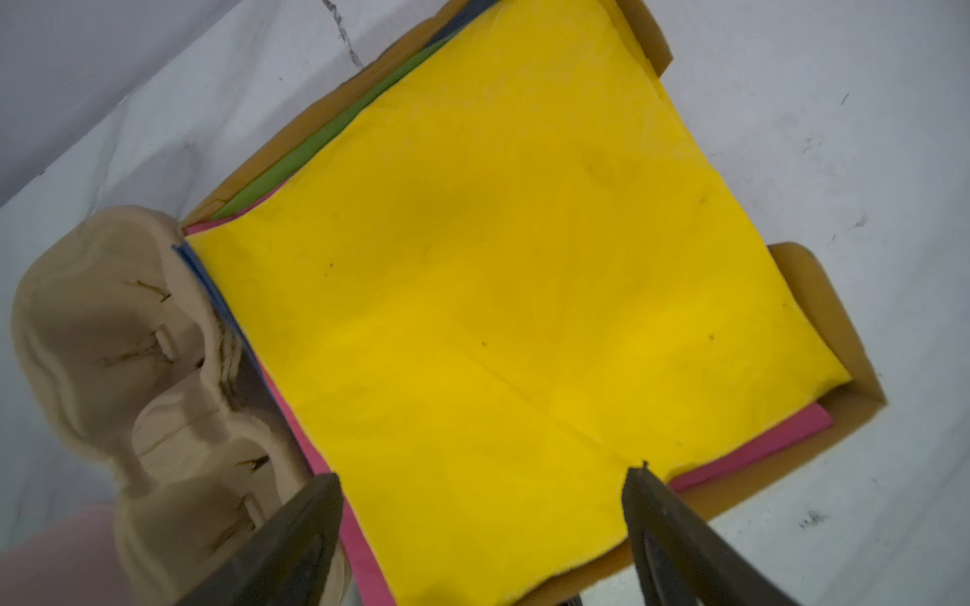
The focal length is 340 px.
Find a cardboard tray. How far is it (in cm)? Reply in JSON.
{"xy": [854, 402], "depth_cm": 12.7}
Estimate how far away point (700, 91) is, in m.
0.179
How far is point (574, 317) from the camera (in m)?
0.139
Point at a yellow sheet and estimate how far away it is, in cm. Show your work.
Location: (506, 293)
Edges: (306, 431), (716, 173)
Span in the image = sqrt((716 - 306)^2 + (431 - 173)^2) = 484 px
Physical span ≈ 20.0 cm
Distance = focal length * physical span / span in the image = 340 * 20.0 / 484 = 14.0 cm
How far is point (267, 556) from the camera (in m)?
0.066
